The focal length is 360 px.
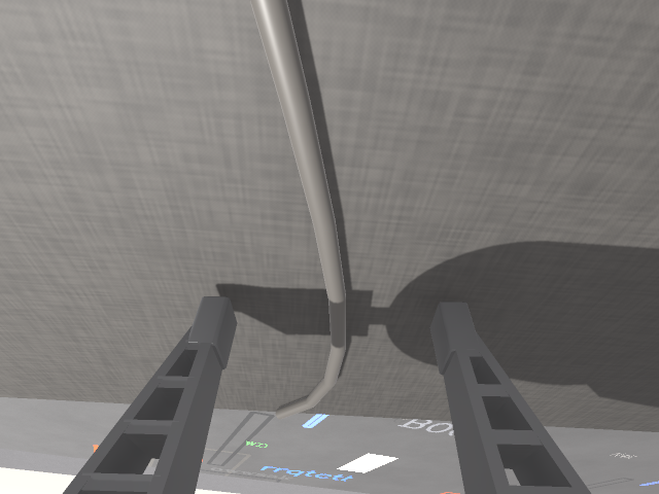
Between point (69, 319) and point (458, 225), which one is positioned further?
point (69, 319)

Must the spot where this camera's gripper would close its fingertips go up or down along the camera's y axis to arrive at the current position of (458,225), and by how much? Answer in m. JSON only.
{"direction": "up", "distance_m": 0.029}

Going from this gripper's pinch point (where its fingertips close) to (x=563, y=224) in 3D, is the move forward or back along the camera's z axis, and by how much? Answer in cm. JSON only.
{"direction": "back", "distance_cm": 2.4}

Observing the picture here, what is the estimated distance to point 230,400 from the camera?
0.670ft

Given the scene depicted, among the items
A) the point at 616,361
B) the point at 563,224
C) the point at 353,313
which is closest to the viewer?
the point at 563,224

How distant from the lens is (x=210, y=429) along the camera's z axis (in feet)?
0.80

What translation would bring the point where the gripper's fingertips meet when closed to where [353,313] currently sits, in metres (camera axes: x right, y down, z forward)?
(0.008, 0.002, 0.011)

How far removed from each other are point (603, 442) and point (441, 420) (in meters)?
0.12

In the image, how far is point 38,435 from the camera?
0.26m

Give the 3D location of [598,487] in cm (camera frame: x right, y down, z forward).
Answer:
(25.6, 22.8, 34.3)

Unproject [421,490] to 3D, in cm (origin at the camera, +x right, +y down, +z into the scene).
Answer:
(9.5, 25.0, 37.1)

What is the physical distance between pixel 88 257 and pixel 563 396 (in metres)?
0.23

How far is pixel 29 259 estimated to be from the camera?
11.9 centimetres

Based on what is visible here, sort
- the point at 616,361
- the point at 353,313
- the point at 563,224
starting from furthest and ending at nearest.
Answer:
the point at 616,361, the point at 353,313, the point at 563,224

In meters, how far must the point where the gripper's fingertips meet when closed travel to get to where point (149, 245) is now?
0.06

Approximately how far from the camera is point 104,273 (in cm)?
12.3

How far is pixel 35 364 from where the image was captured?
17.6 cm

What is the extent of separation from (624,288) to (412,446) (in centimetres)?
19.4

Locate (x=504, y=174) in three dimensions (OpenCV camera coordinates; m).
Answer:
(0.044, -0.018, 0.091)

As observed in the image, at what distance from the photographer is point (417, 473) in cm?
32.1

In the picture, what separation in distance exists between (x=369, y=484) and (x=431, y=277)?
0.32 meters

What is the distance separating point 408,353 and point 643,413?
156 millimetres

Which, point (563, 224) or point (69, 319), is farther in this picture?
point (69, 319)

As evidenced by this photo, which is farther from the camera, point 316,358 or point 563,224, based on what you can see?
point 316,358

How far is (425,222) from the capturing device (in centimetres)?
10.3

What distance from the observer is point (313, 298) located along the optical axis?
13.1 centimetres

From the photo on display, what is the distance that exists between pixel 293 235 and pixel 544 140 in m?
0.07
